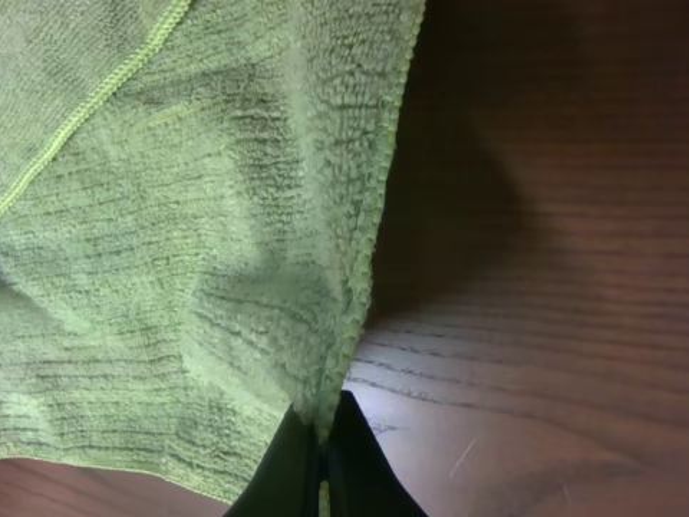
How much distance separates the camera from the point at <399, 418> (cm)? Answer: 18.8 cm
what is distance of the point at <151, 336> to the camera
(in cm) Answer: 18.0 cm
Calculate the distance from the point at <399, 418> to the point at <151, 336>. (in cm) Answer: 10.4 cm
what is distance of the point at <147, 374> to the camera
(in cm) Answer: 18.7 cm
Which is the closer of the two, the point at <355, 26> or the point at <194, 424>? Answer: the point at <355, 26>
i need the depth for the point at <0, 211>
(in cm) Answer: 19.8 cm
